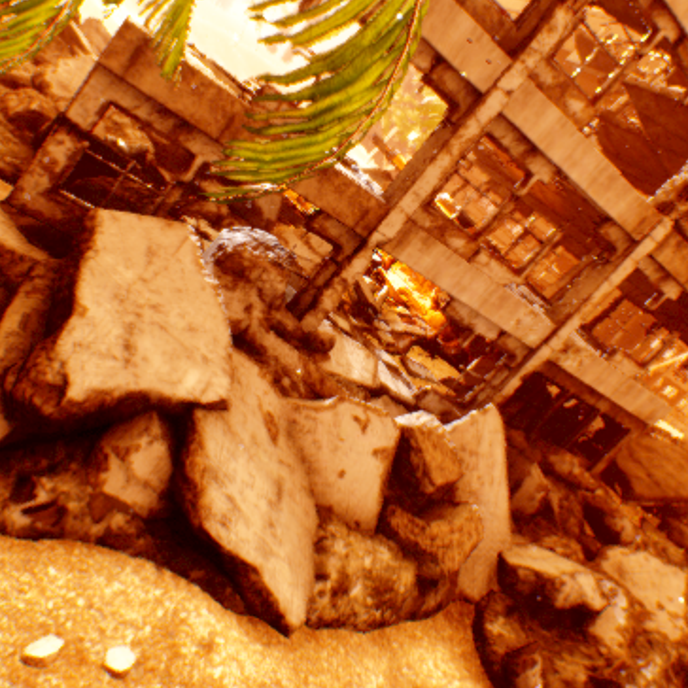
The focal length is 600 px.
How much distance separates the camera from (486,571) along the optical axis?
10962 mm

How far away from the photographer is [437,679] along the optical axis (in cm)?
881

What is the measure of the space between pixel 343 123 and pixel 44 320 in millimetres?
5994

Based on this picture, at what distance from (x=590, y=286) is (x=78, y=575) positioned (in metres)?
10.3

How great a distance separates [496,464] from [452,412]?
1484 mm

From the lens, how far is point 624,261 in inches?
474

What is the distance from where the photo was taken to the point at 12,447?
6.60m

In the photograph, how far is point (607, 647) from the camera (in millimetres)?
10715

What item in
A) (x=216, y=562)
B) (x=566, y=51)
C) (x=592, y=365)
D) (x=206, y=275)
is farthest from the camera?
(x=566, y=51)

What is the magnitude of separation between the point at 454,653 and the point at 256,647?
3.96m

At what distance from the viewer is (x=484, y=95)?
905cm

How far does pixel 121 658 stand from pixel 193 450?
2.02 meters

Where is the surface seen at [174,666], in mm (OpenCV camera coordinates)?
(-1554, 2887, 6164)

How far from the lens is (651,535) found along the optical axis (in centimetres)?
1742

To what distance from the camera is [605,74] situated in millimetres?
23253

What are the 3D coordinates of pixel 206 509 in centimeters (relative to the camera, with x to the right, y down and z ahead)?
(-147, 170, 691)

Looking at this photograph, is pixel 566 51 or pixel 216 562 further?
pixel 566 51

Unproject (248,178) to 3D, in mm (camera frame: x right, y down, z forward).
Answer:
(-418, -735, 2567)

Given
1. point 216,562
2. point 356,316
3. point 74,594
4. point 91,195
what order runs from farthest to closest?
point 356,316, point 91,195, point 216,562, point 74,594

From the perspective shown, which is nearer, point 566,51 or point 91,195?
point 91,195

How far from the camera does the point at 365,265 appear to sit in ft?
33.9

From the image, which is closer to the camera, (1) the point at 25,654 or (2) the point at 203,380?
(1) the point at 25,654

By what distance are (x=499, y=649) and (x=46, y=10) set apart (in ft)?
33.1
